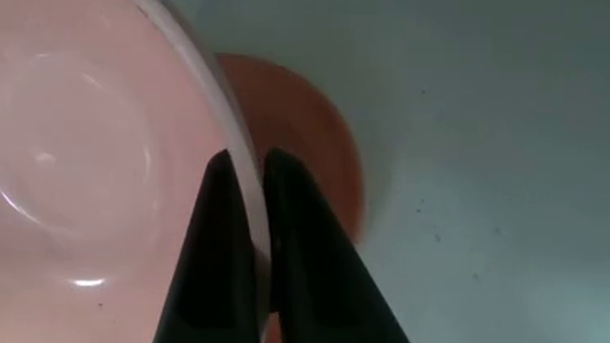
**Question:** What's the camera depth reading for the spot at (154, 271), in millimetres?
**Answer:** Seen from the camera, the spot at (154, 271) lies at a depth of 150 mm.

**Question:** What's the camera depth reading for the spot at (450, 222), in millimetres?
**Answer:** Seen from the camera, the spot at (450, 222) lies at a depth of 172 mm.

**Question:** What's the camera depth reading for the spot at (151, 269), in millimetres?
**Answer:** Seen from the camera, the spot at (151, 269) lies at a depth of 150 mm.

